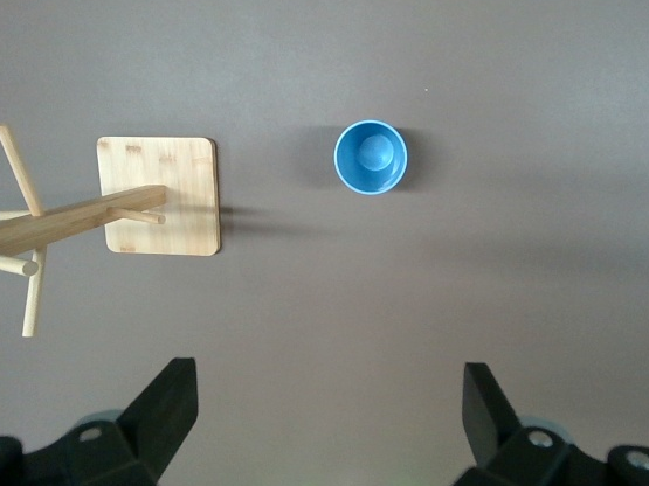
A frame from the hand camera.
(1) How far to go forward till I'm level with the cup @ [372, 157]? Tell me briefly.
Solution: 43.0 centimeters.
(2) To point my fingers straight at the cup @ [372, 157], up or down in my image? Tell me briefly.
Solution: Move up in the image.
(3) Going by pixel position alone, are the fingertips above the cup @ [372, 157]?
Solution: No.
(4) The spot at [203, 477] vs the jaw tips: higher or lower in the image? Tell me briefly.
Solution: The spot at [203, 477] is lower in the image.
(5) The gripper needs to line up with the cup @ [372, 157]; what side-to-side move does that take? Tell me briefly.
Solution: My estimate is 2.7 centimeters right.
